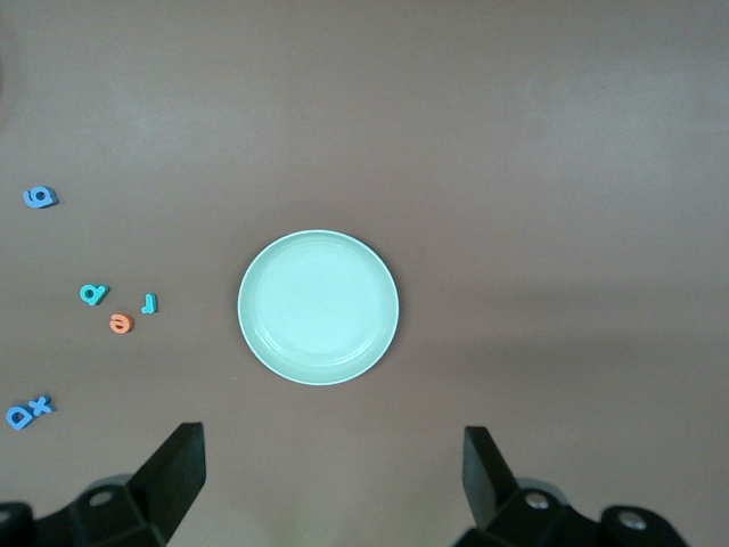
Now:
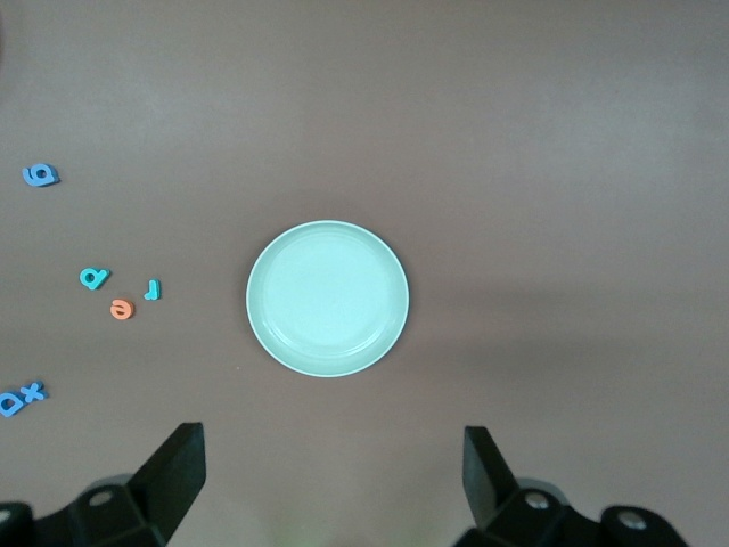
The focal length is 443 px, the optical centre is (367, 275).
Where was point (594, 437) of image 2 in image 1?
[598, 441]
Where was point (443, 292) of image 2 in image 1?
[435, 297]
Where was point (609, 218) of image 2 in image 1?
[603, 216]
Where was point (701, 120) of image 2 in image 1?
[694, 112]
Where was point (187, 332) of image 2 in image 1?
[184, 343]
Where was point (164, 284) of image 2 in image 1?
[160, 297]
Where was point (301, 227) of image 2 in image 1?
[289, 237]
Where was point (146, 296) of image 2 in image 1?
[143, 310]
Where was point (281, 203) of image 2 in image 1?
[270, 214]
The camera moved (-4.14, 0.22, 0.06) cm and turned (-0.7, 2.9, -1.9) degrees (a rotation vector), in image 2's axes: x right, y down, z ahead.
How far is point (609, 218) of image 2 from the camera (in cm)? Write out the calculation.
Match in image 1: (603, 216)
Lens distortion: small
Without the rotation = (603, 216) rotated by (0.7, -2.9, 1.9) degrees = (577, 219)
Disparity in x = 577 − 609 = -32 px
Pixels from centre = 577 − 367 = 210 px
Depth = (focal length × move right − pixels from centre × move ahead) / disparity = (443 × (-4.14) − 210 × 0.06) / (-32) = (-1834.02 − 12.6) / (-32) = -1846.62 / (-32) = 57.7 cm
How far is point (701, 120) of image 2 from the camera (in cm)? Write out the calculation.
Match in image 1: (694, 112)
Lens distortion: small
Without the rotation = (694, 112) rotated by (0.7, -2.9, 1.9) degrees = (667, 122)
Disparity in x = 667 − 701 = -34 px
Pixels from centre = 667 − 367 = 300 px
Depth = (focal length × move right − pixels from centre × move ahead) / disparity = (443 × (-4.14) − 300 × 0.06) / (-34) = (-1834.02 − 18) / (-34) = -1852.02 / (-34) = 54.5 cm
